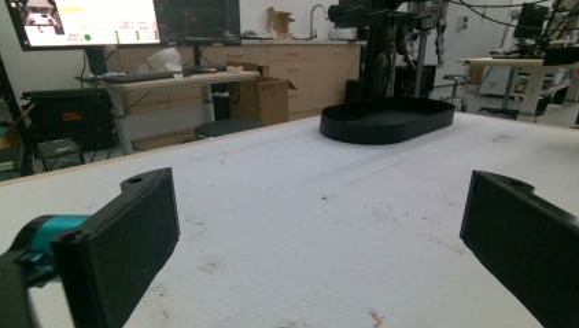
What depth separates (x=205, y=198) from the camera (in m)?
0.290

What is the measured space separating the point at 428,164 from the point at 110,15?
165.1 centimetres

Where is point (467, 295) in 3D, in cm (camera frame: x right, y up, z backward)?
(10.4, -7.7, -17.3)

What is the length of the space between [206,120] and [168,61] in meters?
0.481

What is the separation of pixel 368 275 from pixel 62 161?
5.362 ft

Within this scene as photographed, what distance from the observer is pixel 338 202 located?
0.278 metres

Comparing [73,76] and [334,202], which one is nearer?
[334,202]

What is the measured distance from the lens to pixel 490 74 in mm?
3690

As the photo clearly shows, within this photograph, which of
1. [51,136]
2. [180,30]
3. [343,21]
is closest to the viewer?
[343,21]

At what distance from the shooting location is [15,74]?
88.53 inches

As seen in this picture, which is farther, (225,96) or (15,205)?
(225,96)

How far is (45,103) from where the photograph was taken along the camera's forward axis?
210.6cm

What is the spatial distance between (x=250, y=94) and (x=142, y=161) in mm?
2087

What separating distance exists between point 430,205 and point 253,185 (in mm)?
173

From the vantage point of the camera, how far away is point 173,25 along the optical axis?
5.608 ft

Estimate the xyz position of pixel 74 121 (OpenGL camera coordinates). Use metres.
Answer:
(-1.607, 0.319, -2.214)

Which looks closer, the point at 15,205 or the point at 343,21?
the point at 15,205

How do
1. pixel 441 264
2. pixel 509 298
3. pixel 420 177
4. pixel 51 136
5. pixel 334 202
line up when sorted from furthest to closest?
pixel 51 136 → pixel 420 177 → pixel 334 202 → pixel 441 264 → pixel 509 298

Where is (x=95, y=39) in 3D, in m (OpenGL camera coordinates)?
(-0.928, 0.597, -1.414)

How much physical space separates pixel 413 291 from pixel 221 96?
2563mm

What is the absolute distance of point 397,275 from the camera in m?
0.189

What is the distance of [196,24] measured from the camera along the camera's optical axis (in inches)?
70.42

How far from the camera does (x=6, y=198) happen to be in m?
0.297
